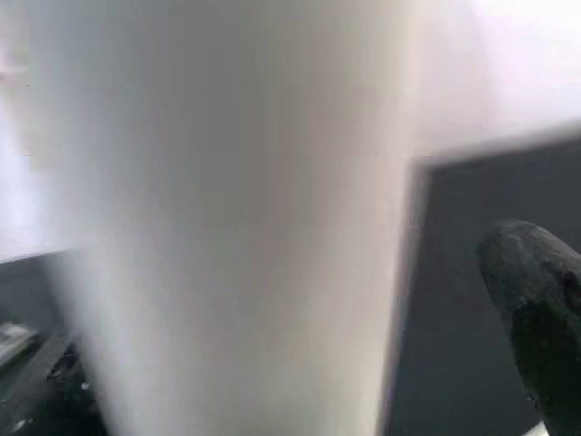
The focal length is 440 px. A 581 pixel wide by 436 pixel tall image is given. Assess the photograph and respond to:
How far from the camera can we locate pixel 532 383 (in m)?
0.068

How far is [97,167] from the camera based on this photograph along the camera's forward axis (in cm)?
5.9

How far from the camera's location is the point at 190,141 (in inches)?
1.89

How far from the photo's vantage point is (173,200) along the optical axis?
0.050 meters

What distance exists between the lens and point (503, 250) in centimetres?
8.2

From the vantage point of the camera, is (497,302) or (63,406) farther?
(497,302)

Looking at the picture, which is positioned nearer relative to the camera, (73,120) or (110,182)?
(110,182)

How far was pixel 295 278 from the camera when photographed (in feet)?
0.175

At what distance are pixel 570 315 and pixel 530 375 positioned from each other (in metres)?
0.012

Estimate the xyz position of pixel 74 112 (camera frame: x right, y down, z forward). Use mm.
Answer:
(-46, -22, 95)

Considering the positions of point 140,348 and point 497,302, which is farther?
point 497,302

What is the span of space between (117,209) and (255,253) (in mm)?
18

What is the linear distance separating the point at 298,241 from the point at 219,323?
0.013 metres

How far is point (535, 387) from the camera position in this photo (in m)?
0.068

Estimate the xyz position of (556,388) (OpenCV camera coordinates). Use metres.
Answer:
(0.039, 0.025, 0.064)

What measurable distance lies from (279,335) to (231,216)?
0.052ft

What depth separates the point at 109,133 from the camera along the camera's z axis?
0.250 ft

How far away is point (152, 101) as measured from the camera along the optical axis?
0.048m

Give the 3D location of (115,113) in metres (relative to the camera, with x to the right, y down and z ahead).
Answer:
(-0.031, -0.018, 0.078)

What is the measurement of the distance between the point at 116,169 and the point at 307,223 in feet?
0.075
